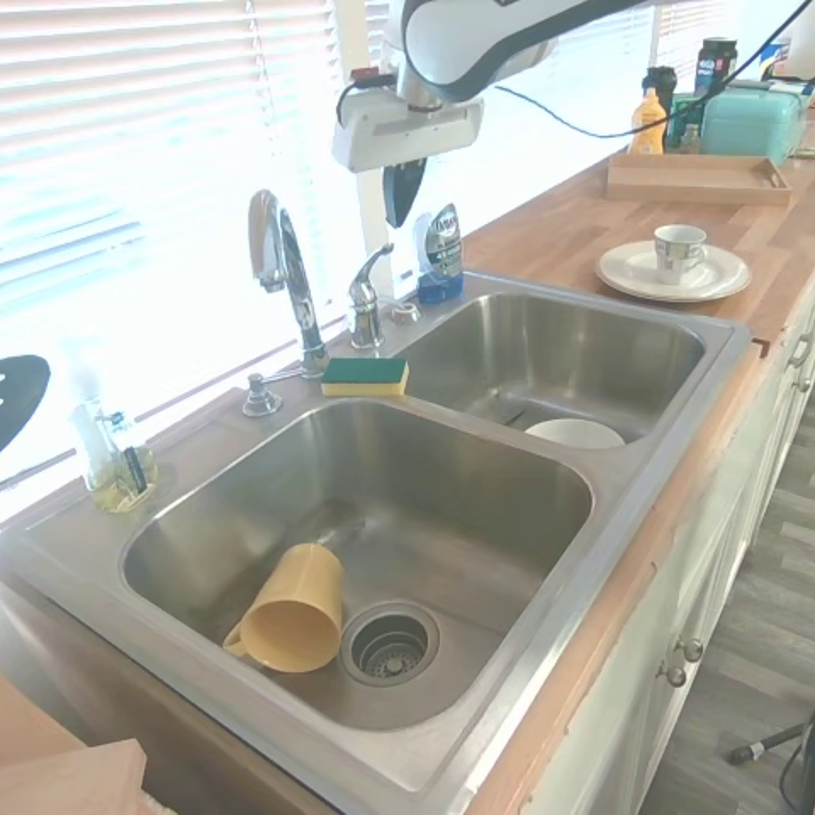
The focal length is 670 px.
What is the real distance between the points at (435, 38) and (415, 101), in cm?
15.4
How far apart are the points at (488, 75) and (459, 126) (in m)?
0.234
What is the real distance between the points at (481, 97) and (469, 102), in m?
0.018
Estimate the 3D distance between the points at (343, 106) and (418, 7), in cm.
15.9
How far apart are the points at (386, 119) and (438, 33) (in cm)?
17.8
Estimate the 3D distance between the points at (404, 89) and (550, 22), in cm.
22.2
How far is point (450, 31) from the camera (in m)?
0.557
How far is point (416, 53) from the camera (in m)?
0.579
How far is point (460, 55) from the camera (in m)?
0.566
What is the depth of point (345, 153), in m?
0.716
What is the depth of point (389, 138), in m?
0.741
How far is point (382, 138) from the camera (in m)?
0.734
